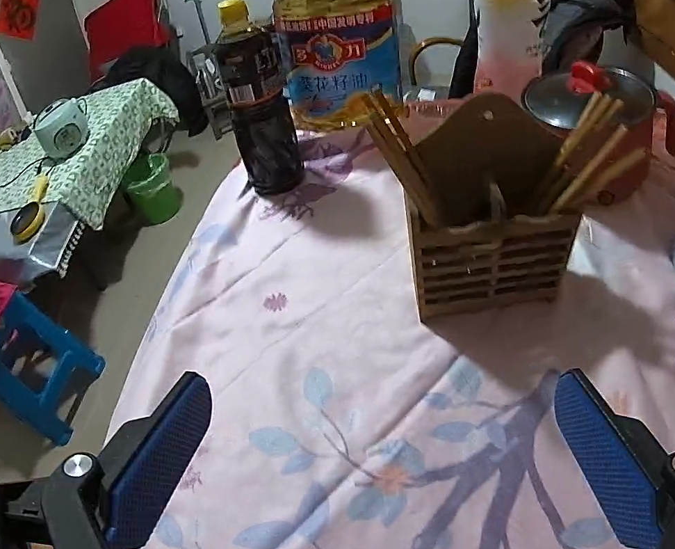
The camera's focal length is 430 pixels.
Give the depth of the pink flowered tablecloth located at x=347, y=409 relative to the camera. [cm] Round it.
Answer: Close to 36 centimetres.
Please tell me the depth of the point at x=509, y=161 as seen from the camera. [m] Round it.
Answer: Maybe 0.33 metres.
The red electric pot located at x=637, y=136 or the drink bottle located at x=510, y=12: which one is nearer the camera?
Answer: The red electric pot sits closer.
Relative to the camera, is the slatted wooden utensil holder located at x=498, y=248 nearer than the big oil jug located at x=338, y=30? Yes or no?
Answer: yes
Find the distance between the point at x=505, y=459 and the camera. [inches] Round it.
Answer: I'd say 12 inches.
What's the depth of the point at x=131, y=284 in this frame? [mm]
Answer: About 1649 millimetres.
